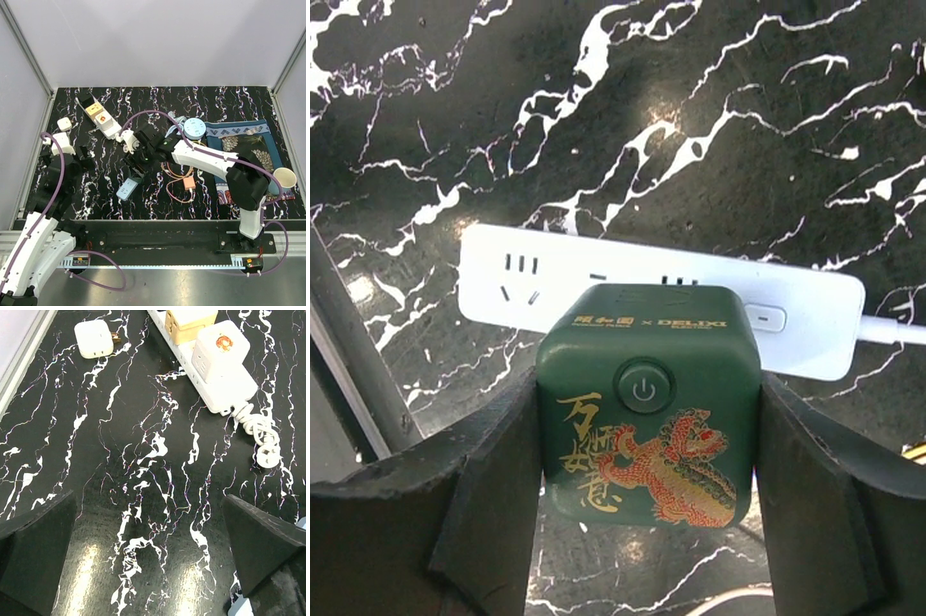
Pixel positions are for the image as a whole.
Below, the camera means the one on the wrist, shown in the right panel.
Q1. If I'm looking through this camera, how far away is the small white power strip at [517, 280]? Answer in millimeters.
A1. around 226mm

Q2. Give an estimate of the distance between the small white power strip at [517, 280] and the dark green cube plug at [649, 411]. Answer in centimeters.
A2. around 12.1cm

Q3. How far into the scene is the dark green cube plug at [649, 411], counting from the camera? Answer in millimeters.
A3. around 123mm

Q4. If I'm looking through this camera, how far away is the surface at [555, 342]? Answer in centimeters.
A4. around 12.6cm

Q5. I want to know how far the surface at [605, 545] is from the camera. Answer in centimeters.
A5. around 26.8cm

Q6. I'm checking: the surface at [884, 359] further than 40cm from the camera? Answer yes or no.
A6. no

